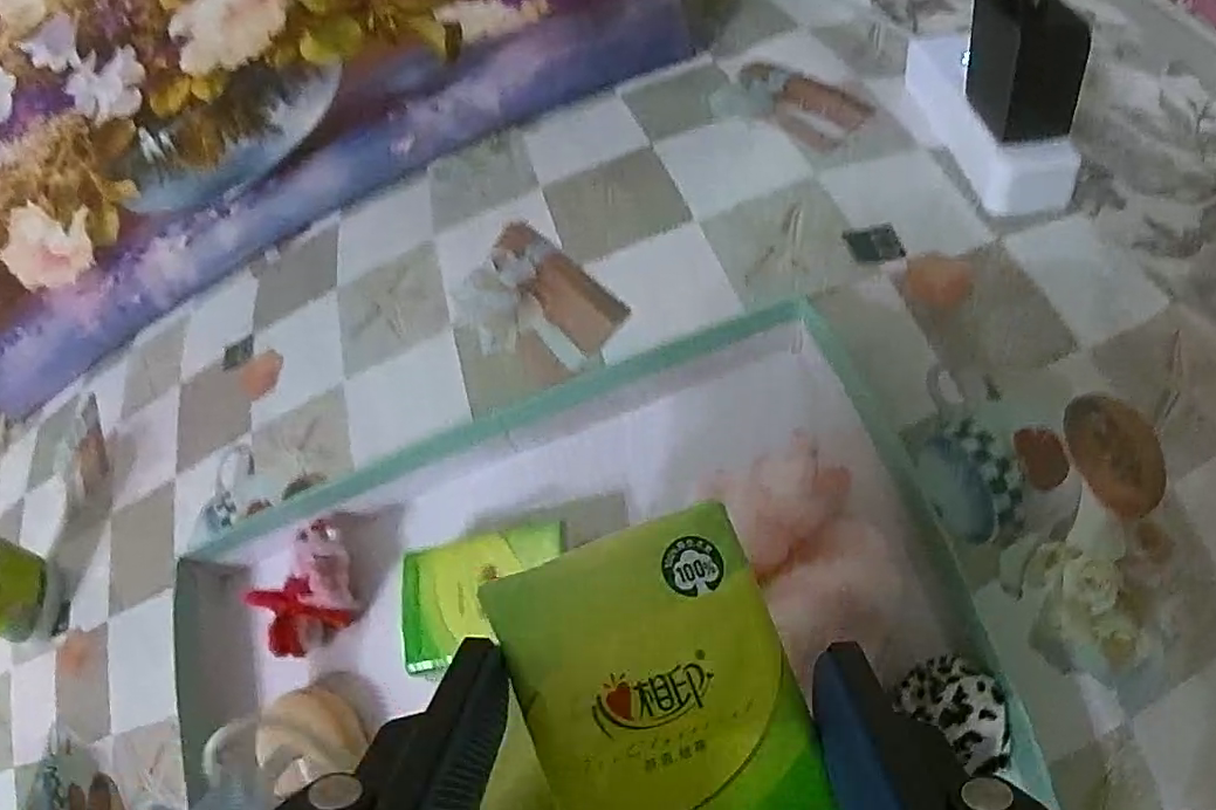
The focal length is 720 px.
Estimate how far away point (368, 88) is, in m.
0.36
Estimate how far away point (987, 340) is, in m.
0.27
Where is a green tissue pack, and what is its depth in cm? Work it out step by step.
Position in the image: (654, 682)
Edge pixels: (537, 753), (787, 662)
Span in the image = √((787 − 537)² + (753 − 662)²) = 266 px
Physical span ≈ 4.5 cm
Distance from the camera = focal length × physical span / span in the image = 720 × 4.5 / 266 = 12.2 cm
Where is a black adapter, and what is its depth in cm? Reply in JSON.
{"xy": [1032, 43], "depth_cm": 22.1}
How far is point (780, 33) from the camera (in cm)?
38.3
